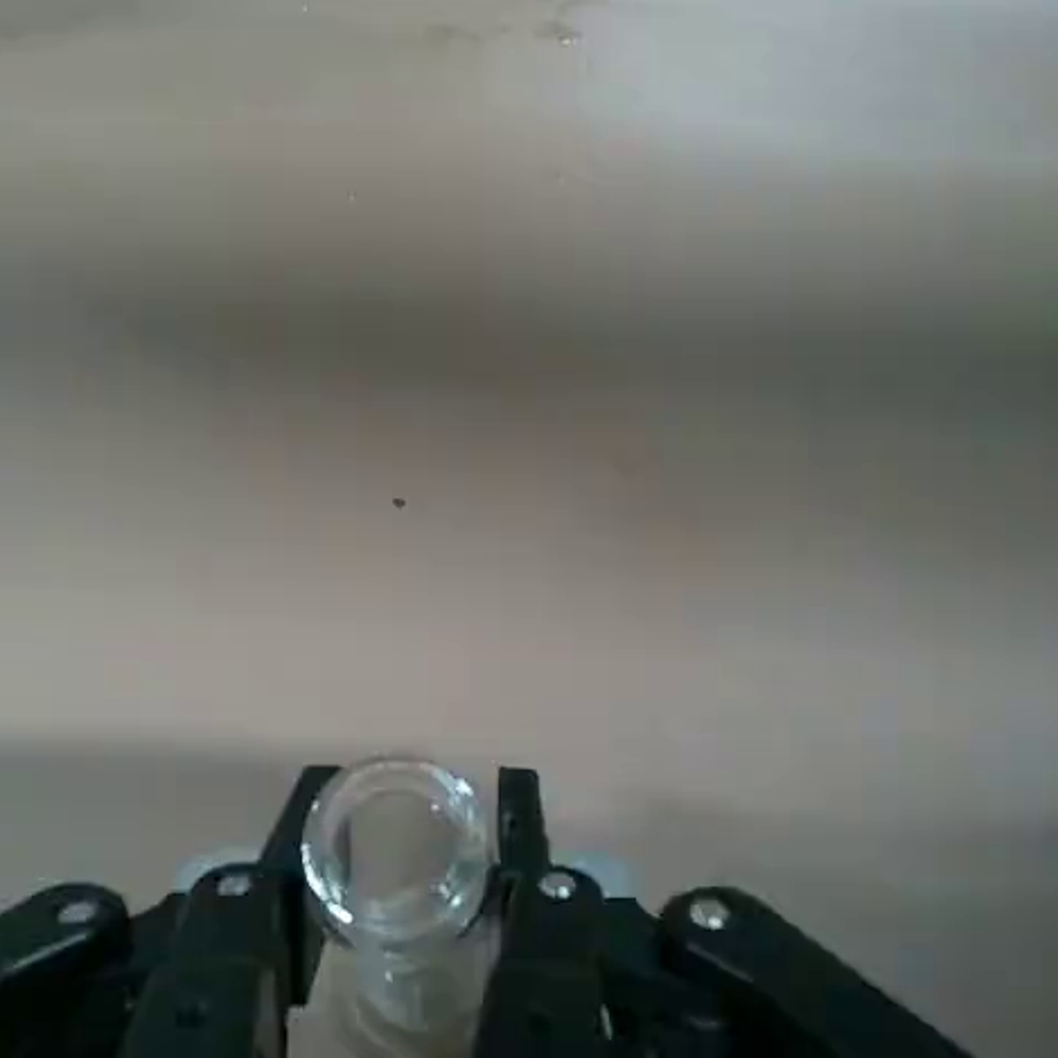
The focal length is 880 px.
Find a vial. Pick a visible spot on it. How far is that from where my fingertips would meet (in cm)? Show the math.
Where the fingertips would meet: pixel (422, 813), depth ≈ 15.6 cm
Vial: pixel (398, 831), depth ≈ 12.7 cm
Ahead = object depth - fingertip depth = 12.7 - 15.6 = -2.9 cm
Right of the fingertips ≈ -0.2 cm
Down from the fingertips ≈ -0.7 cm
Total distance = sqrt(ahead^2 + right^2 + down^2) = sqrt((-2.9)^2 + (-0.2)^2 + (-0.7)^2) = 3.0 cm
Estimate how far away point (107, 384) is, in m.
0.264
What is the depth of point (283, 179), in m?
0.334
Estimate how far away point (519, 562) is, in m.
0.228
